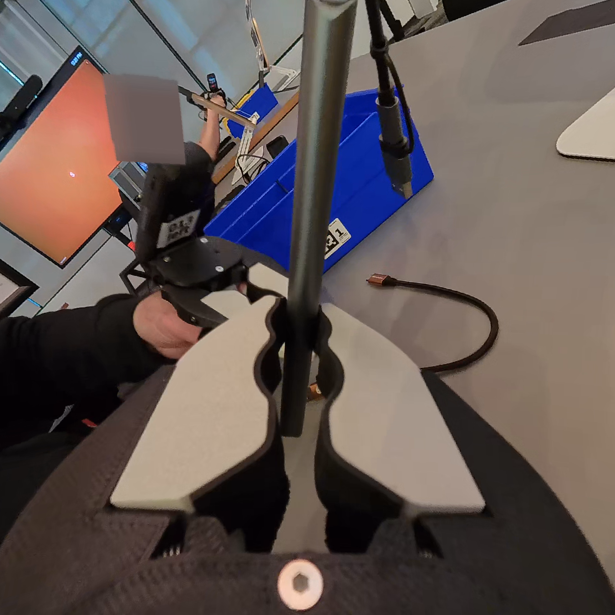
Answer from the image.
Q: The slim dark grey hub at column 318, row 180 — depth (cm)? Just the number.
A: 8.9
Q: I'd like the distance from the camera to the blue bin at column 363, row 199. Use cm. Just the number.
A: 41.5
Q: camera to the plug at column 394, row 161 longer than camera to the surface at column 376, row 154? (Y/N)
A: N
